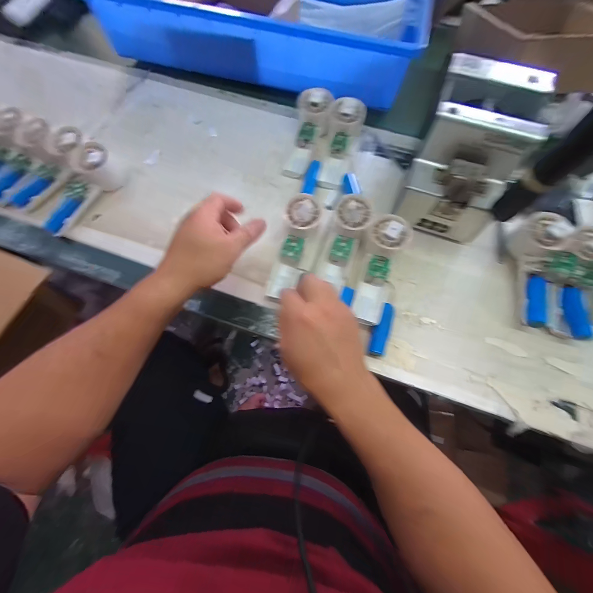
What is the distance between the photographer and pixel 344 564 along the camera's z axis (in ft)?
0.76

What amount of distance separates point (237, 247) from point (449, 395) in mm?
327

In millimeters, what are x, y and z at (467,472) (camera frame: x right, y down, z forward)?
(478, 492, 756)

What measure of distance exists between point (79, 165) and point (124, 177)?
0.06 m

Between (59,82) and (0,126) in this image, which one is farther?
(59,82)

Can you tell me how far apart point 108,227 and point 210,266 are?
0.28 meters

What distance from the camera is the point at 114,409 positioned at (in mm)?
289

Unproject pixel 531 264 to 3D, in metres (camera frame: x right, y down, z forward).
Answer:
(0.333, -0.046, 0.382)

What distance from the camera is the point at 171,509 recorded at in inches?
11.15

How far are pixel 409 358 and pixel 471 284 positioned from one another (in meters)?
0.16

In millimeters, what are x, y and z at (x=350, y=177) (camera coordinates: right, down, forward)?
(92, -201, 457)

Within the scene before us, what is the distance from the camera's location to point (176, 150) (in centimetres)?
48.1

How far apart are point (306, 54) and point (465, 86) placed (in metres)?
0.30

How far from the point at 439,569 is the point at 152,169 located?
0.63m

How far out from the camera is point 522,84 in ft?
1.12

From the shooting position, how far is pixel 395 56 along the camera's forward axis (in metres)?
0.45

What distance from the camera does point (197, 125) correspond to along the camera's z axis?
50.6 centimetres

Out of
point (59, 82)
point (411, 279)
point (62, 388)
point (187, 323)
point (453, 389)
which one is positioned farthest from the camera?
point (187, 323)

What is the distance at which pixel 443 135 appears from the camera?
13.45 inches

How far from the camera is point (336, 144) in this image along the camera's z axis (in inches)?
18.39

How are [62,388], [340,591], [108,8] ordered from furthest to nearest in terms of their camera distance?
[108,8], [62,388], [340,591]

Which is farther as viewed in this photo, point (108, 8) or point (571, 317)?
point (108, 8)

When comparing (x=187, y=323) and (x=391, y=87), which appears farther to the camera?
(x=187, y=323)
